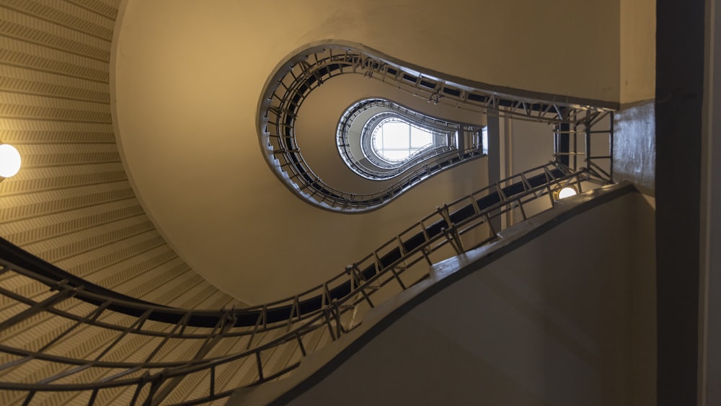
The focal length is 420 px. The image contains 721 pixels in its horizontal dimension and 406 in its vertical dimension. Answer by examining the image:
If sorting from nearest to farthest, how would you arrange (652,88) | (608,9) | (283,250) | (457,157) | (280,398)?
(280,398) → (652,88) → (608,9) → (283,250) → (457,157)

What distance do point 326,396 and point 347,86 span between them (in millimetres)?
7457

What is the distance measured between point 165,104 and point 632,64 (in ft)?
14.8

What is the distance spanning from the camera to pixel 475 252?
2738 mm

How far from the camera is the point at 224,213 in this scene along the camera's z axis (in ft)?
17.8

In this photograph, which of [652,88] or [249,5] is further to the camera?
[249,5]

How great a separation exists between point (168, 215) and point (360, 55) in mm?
3033

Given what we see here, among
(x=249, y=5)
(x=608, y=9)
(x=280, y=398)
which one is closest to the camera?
(x=280, y=398)

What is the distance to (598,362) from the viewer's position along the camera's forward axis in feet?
9.23

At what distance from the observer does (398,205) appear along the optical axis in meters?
6.95

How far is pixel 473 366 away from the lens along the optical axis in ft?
8.14

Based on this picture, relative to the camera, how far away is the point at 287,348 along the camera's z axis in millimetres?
4309

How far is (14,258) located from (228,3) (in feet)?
10.1

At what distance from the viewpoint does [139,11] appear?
4258 millimetres

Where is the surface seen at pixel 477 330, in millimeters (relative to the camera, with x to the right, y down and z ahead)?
(705, 767, 2496)

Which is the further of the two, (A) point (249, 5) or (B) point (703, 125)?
(A) point (249, 5)

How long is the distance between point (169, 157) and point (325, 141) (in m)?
4.36

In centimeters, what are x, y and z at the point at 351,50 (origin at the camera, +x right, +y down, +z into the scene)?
(-9, -147, 398)

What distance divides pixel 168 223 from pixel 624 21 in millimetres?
5024

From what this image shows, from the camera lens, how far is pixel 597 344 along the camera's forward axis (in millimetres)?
2805

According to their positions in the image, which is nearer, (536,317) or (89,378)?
(536,317)

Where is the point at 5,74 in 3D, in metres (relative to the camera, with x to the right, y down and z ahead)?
(-3.01, -1.09, 3.51)

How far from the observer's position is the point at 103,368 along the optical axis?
343 cm
